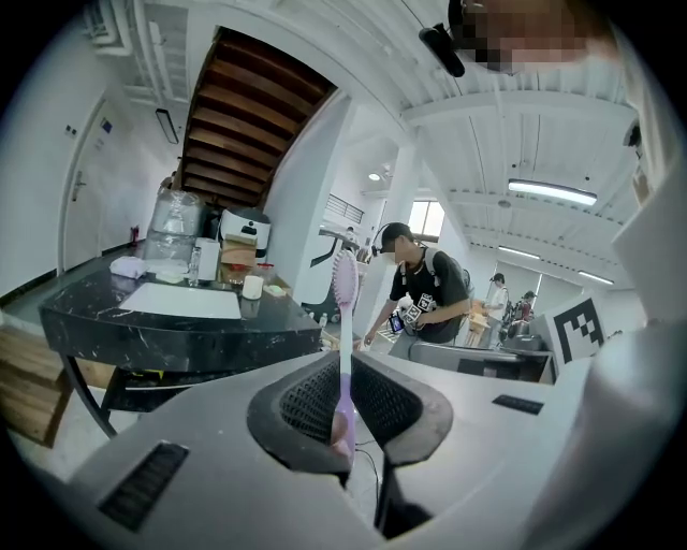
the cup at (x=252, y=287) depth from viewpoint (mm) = 691
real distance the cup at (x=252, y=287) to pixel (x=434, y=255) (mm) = 980
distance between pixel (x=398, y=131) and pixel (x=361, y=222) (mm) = 6089
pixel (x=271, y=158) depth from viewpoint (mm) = 1828
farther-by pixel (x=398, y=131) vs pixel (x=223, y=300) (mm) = 826
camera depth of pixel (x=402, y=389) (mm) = 62
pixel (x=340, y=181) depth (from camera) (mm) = 6119
